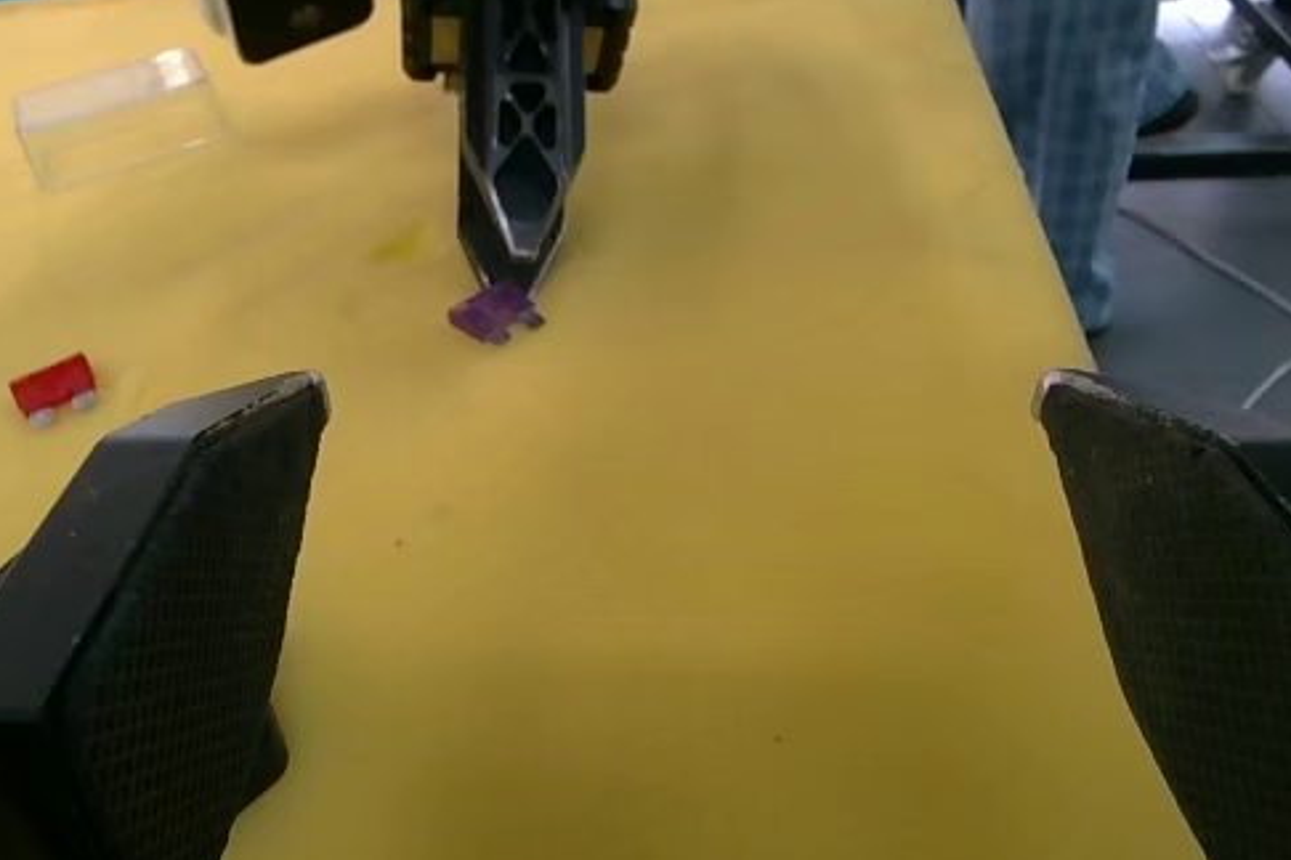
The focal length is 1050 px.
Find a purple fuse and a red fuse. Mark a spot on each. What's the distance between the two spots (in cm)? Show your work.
Purple fuse: at (495, 309), depth ≈ 26.0 cm
Red fuse: at (65, 383), depth ≈ 25.7 cm
Offset in the image plane ≈ 10.7 cm
Depth offset = 26.0 - 25.7 = 0.3 cm
Total distance = sqrt(offset in the image plane^2 + depth offset^2) = sqrt(10.7^2 + 0.3^2) = 10.7 cm
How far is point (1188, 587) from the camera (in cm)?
7.8
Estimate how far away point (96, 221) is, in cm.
33.2
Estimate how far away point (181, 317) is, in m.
0.28
